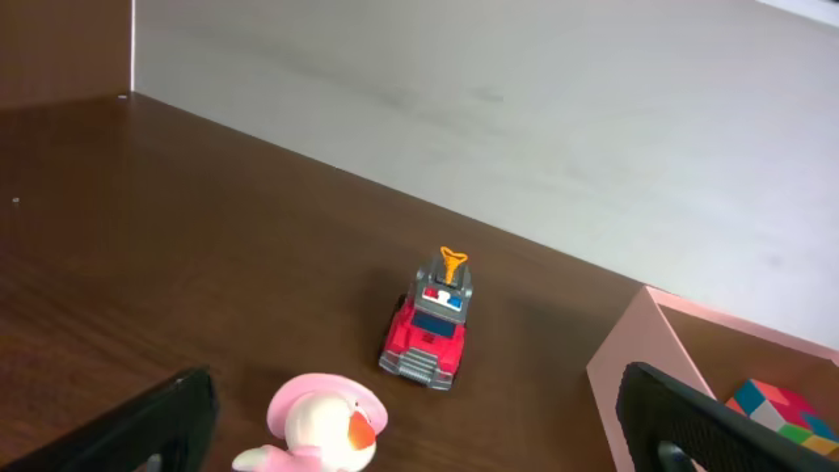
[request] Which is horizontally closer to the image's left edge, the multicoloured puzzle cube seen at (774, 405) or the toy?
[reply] the toy
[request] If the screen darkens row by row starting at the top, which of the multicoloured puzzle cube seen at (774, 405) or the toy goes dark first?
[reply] the toy
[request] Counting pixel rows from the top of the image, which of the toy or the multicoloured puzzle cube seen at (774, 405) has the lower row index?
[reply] the toy
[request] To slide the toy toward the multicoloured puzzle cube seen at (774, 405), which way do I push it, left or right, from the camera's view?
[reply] right
